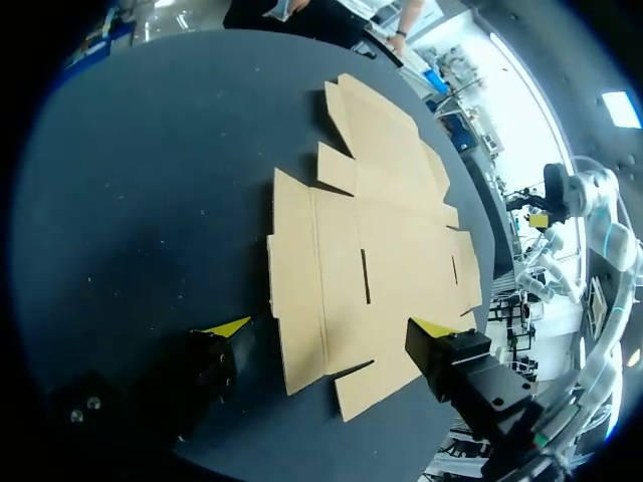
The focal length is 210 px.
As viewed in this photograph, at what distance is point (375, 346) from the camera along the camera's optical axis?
15.6 cm

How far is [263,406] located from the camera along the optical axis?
0.097 m

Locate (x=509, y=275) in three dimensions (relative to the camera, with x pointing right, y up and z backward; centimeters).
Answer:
(160.4, -24.4, -137.9)

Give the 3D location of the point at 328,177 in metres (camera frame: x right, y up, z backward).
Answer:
(-0.002, 0.058, -0.165)

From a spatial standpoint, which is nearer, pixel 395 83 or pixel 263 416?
pixel 263 416

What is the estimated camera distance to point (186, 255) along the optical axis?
98 mm

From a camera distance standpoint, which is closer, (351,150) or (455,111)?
(351,150)

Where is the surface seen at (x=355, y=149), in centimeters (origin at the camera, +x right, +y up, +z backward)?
(2.6, 10.5, -20.5)

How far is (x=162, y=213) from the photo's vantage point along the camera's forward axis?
93mm

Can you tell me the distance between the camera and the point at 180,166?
0.103 metres

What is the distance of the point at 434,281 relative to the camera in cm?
23.4

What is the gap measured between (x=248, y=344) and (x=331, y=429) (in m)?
0.095

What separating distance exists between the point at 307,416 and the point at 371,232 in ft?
0.515

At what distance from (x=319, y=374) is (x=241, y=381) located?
2.05 inches

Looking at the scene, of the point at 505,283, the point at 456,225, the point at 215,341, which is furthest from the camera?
the point at 505,283

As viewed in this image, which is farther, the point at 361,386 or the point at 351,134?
the point at 351,134

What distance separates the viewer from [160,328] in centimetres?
7.8

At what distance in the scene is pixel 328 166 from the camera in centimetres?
16.6

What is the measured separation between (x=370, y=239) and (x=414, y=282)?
0.073 meters

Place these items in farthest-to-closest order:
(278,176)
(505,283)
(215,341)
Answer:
1. (505,283)
2. (278,176)
3. (215,341)

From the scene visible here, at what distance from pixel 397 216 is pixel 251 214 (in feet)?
0.495

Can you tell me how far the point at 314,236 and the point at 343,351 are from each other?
85mm

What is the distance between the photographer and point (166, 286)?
8.7 centimetres
